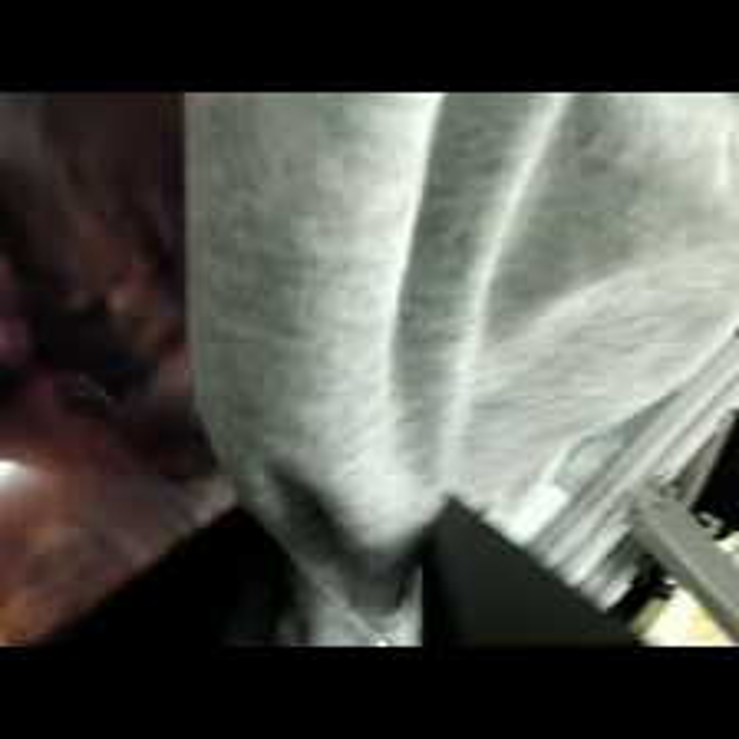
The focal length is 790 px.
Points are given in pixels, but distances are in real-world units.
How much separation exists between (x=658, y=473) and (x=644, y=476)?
1.1cm

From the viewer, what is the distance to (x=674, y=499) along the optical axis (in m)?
0.474

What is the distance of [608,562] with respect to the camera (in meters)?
0.574

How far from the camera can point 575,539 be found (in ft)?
1.484

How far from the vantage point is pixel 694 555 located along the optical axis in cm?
43.8

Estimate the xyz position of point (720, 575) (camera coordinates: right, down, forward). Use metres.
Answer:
(0.204, 0.105, 0.430)

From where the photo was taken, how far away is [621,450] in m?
0.490

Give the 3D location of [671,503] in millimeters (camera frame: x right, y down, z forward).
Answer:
(193, 71, 468)

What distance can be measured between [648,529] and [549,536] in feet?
0.186

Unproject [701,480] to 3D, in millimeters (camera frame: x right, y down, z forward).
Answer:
(229, 63, 508)

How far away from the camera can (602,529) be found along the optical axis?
18.12 inches

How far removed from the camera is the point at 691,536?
450mm

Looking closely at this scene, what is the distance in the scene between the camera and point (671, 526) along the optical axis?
45.2 cm

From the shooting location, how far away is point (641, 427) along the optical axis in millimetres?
504
